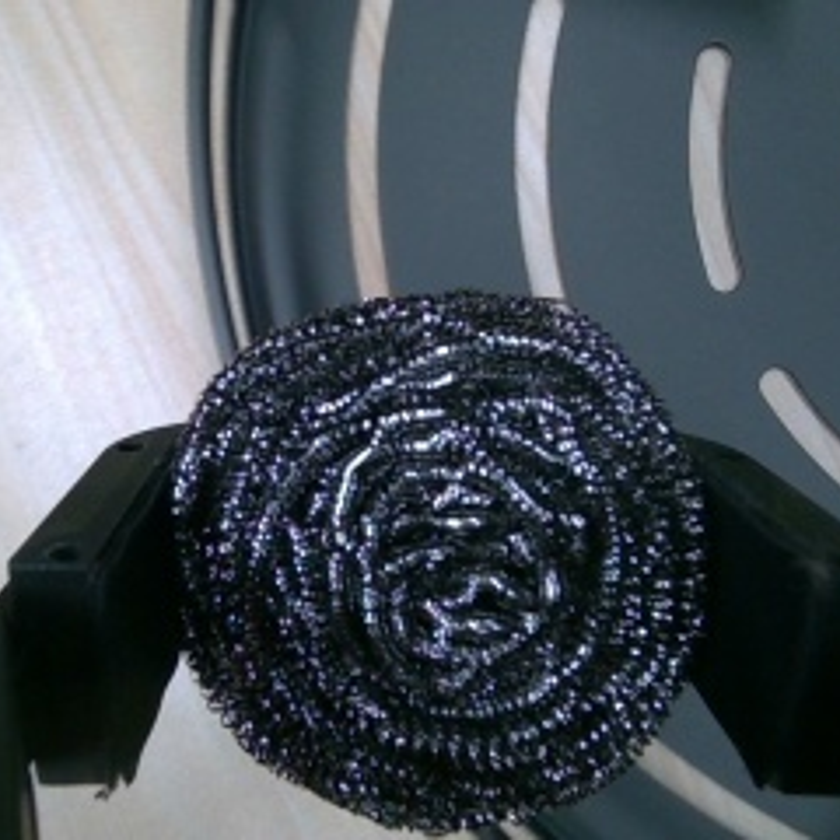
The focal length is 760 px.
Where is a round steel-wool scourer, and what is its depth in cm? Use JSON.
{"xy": [439, 502], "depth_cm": 6.3}
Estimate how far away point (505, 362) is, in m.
0.065
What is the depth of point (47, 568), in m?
0.061
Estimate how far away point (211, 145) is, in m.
0.184
